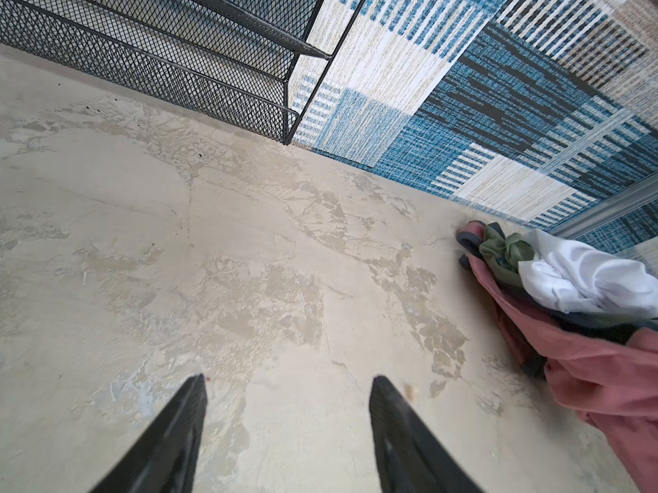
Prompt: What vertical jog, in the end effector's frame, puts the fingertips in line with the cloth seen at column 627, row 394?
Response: 0.199 m down.

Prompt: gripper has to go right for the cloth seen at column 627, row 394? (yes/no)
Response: Yes.

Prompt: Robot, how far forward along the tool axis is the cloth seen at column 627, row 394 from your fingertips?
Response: 0.136 m.

